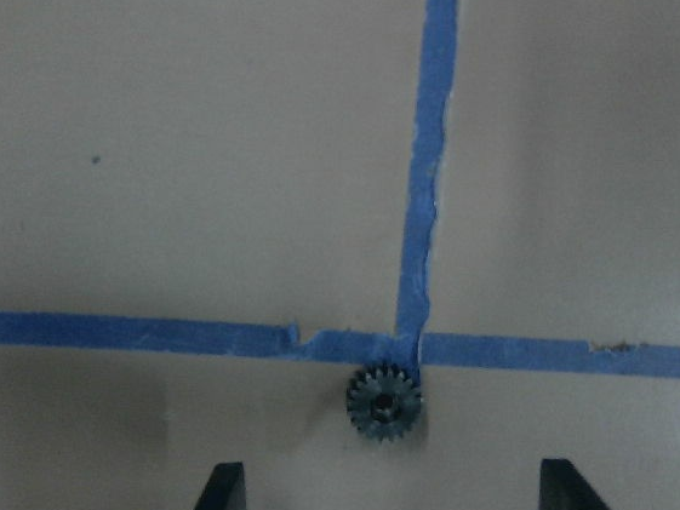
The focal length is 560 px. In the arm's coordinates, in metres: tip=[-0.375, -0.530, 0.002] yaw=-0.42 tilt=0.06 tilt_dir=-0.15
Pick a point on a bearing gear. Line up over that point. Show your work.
Bearing gear: at (384, 397)
Going straight down, the gripper lands at: (384, 459)
Offset right in the picture ≈ 0.000 m
Offset up in the picture ≈ 0.022 m
Picture right, in the arm's axes = (cos(yaw), sin(yaw)) = (cos(-0.42), sin(-0.42)) = (0.913, -0.408)
Picture up, in the arm's axes = (-sin(yaw), cos(yaw)) = (0.408, 0.913)
Move = offset right × picture right + offset up × picture up = 0.000 × (0.913, -0.408) + 0.022 × (0.408, 0.913) = (0.009, 0.020) m
New position = tip + move = (-0.375, -0.530) + (0.009, 0.020) = (-0.366, -0.510) m
Distance to move = √(0.009² + 0.020²) = 0.022 m
Already lined up (within 0.02 m)? 0.022 ≥ 0.02, so no
